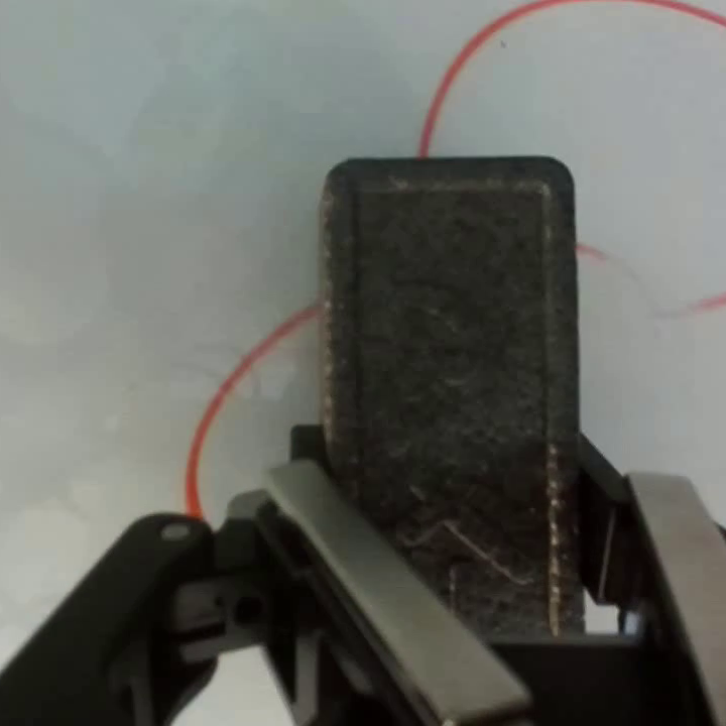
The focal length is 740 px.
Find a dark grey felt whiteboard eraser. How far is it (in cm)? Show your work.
Location: (449, 263)
Endpoints: (323, 400), (578, 395)
Size in pixels = sqrt((578 - 323)^2 + (400 - 395)^2) = 255 px
Real size ≈ 4.8 cm
Distance = focal length * real size / size in pixels = 740 * 4.8 / 255 = 13.9 cm
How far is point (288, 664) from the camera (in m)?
0.116
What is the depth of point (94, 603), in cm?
9.7
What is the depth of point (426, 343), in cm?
13.8
